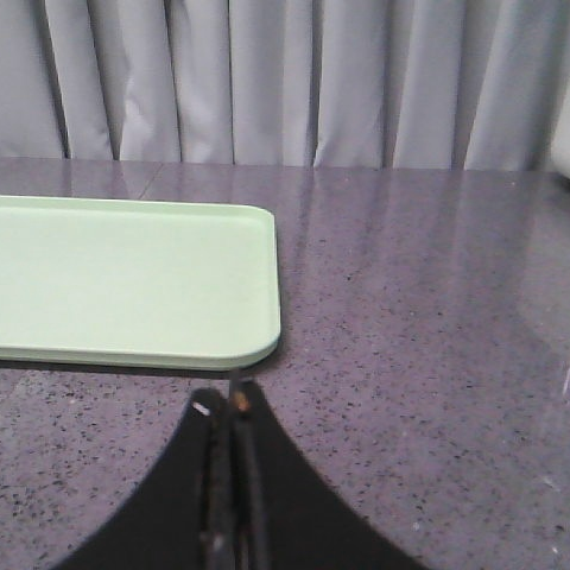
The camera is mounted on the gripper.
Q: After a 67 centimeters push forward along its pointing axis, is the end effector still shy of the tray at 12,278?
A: Nope.
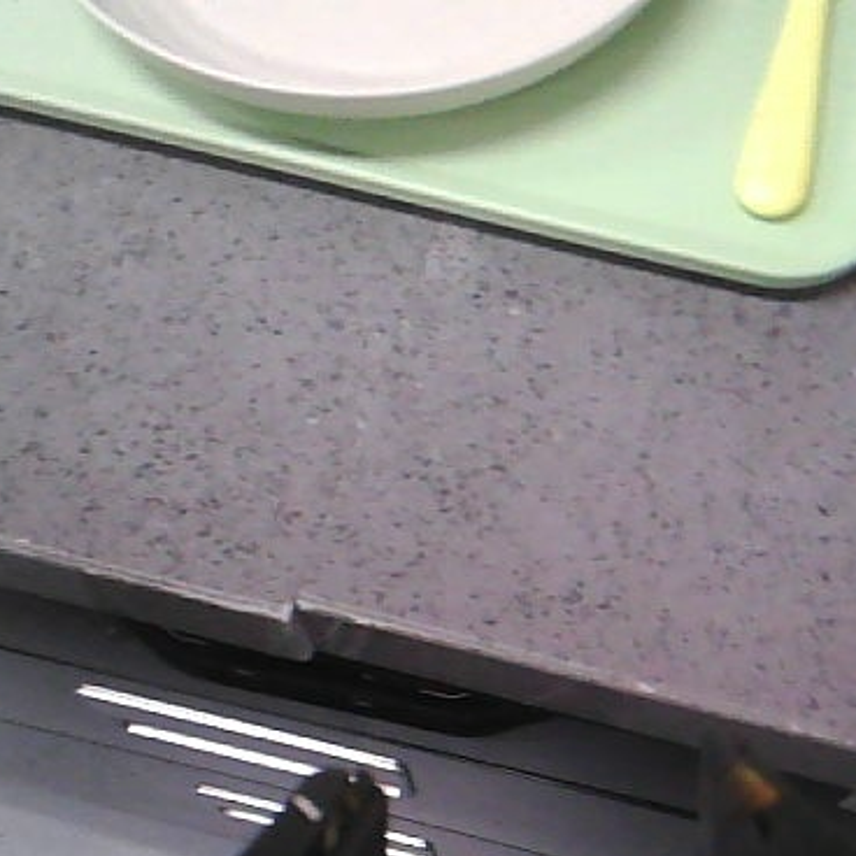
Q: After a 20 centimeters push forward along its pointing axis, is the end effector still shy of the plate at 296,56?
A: Yep.
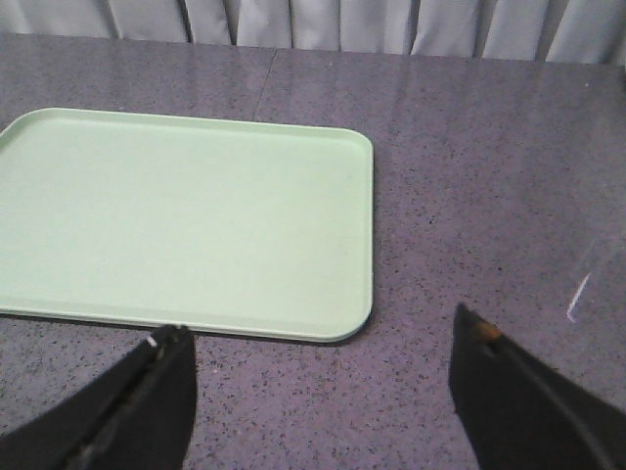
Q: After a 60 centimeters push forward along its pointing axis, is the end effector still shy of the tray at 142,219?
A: Nope.
